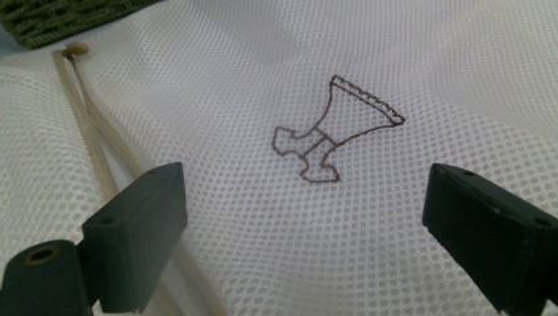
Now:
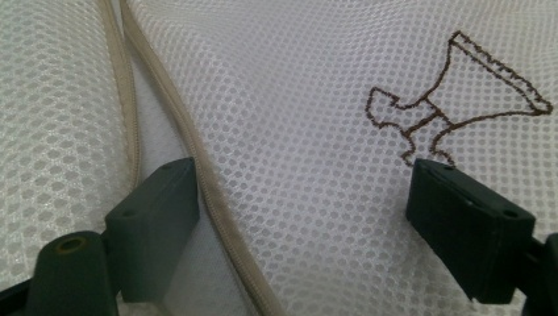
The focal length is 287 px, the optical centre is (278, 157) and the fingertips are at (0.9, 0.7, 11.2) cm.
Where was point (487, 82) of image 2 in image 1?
[360, 108]
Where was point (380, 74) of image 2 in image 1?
[281, 116]
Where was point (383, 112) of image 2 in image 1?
[284, 144]
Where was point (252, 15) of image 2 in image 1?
[181, 88]
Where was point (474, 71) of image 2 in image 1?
[350, 102]
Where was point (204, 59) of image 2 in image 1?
[147, 124]
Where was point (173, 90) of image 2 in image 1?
[128, 153]
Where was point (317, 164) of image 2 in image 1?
[238, 190]
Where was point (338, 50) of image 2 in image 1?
[251, 103]
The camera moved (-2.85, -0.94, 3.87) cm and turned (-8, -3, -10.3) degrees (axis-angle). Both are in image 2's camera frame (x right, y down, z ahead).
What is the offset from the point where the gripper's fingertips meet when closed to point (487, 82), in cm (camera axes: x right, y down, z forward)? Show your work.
In image 1: (360, 108)
Lens distortion: small
Corrected for the turn = (360, 108) rotated by (8, 3, 10.3) degrees = (391, 82)
Shift in x = 391 - 487 = -96 px
Pixels from centre = 391 - 278 = 113 px
Depth = (focal length × move right - pixels from centre × move ahead) / shift = (287 × (-2.85) - 113 × 3.87) / (-96) = (-817.95 - 437.31) / (-96) = -1255.26 / (-96) = 13.1 cm
Right of the camera = (x - centre x) × depth / focal length = (487 - 278) × 13.1 / 287 = 9.5 cm
Down from the camera = (y - centre y) × depth / focal length = (82 - 157) × 13.1 / 287 = -3.4 cm
Offset = (right, down, depth) - fingertips = (9.5, -3.4, 13.1) - (0.9, 0.7, 11.2) = (8.6, -4.1, 1.9) cm
Would the fingertips close on that exact spot? no
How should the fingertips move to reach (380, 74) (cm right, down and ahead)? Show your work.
In image 1: (281, 116)
Lens distortion: small
Corrected for the turn = (281, 116) rotated by (8, 3, 10.3) degrees = (308, 77)
Shift in x = 308 - 380 = -72 px
Pixels from centre = 308 - 278 = 30 px
Depth = (focal length × move right - pixels from centre × move ahead) / shift = (287 × (-2.85) - 30 × 3.87) / (-72) = (-817.95 - 116.1) / (-72) = -934.05 / (-72) = 13.0 cm
Right of the camera = (x - centre x) × depth / focal length = (380 - 278) × 13.0 / 287 = 4.6 cm
Down from the camera = (y - centre y) × depth / focal length = (74 - 157) × 13.0 / 287 = -3.8 cm
Offset = (right, down, depth) - fingertips = (4.6, -3.8, 13.0) - (0.9, 0.7, 11.2) = (3.7, -4.5, 1.8) cm
Would the fingertips close on that exact spot? no
